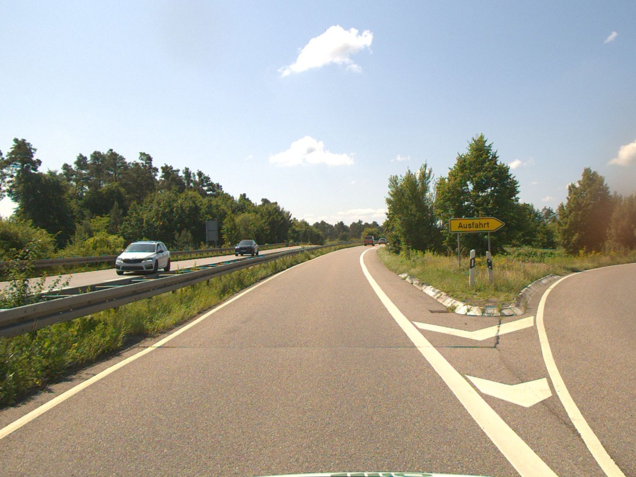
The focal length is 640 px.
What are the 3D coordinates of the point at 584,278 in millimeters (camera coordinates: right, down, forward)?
(10548, 1489, 24940)

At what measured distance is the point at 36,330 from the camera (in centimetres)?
744

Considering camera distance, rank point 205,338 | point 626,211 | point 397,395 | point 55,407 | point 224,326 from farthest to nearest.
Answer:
point 626,211 > point 224,326 > point 205,338 > point 397,395 > point 55,407

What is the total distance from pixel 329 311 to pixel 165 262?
63.1 feet

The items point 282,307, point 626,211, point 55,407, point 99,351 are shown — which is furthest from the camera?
point 626,211

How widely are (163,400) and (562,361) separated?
5087 mm

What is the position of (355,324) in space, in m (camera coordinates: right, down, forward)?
(0.72, 1.53, 12.00)

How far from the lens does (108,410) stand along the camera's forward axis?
237 inches

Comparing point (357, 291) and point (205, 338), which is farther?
point (357, 291)

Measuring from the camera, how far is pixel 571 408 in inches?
233

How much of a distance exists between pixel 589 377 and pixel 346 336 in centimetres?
419

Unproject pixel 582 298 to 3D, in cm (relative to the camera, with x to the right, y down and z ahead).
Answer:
(699, 152, 1672)

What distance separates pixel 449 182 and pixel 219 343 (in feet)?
84.4

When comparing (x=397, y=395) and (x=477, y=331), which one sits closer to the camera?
(x=397, y=395)

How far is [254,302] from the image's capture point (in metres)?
16.4

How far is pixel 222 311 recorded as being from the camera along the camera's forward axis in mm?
14614

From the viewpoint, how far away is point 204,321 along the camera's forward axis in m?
12.8

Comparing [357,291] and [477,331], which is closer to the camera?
[477,331]

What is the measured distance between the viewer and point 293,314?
1385 cm

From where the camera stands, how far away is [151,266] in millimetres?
30460

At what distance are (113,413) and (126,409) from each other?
0.14m

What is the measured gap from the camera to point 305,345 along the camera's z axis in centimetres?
974

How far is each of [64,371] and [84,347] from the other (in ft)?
3.14
